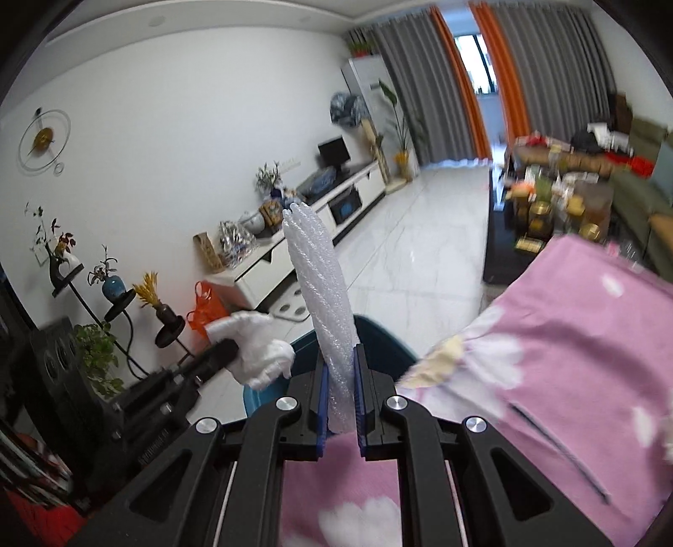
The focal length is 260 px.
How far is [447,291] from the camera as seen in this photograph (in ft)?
4.18

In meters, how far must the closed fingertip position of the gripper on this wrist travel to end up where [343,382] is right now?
0.02

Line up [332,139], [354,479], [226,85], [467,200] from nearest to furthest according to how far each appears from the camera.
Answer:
1. [354,479]
2. [226,85]
3. [467,200]
4. [332,139]

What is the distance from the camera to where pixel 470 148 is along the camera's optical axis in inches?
106.00

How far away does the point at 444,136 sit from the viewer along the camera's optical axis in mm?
2805

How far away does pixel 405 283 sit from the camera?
1439 mm

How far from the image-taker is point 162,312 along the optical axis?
1.18 meters

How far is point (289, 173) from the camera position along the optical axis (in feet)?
6.90

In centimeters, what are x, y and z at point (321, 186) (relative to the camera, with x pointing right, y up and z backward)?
(-15.7, 93.8, -216.8)

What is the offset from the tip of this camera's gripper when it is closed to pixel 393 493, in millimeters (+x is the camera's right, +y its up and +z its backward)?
(35, -96, 0)

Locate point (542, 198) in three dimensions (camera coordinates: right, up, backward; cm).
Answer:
(80.0, 36.5, -72.8)

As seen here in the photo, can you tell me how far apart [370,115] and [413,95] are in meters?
0.78

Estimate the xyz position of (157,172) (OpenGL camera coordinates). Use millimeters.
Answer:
(-1172, 769, -1230)

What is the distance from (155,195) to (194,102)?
770mm

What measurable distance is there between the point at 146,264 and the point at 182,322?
461 mm

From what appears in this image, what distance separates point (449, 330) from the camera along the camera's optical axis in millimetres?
1077

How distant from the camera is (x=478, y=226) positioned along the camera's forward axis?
166.3 centimetres

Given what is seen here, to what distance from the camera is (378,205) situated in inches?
101.69

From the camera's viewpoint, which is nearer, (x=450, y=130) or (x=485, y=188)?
(x=485, y=188)

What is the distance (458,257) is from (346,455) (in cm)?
153.6

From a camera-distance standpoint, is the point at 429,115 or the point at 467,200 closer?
the point at 467,200

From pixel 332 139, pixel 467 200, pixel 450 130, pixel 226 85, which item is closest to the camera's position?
pixel 226 85

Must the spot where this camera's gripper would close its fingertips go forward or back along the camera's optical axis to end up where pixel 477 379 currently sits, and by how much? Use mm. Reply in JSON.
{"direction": "forward", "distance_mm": 40}

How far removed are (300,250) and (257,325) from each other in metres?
0.08

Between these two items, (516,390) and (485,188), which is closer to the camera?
(516,390)

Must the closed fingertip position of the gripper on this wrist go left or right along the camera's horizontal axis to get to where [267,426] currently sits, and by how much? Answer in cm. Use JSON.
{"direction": "left", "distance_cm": 2.2}

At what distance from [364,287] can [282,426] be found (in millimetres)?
1486
